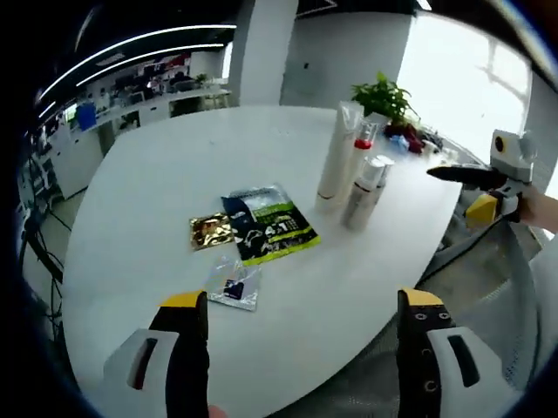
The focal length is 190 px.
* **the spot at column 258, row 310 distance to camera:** 184 mm
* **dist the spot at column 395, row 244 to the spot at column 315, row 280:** 171 mm
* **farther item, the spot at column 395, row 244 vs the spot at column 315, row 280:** The spot at column 395, row 244
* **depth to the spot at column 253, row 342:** 154 mm
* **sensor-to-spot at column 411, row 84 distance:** 1483 mm
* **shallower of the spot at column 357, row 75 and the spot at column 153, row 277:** The spot at column 153, row 277
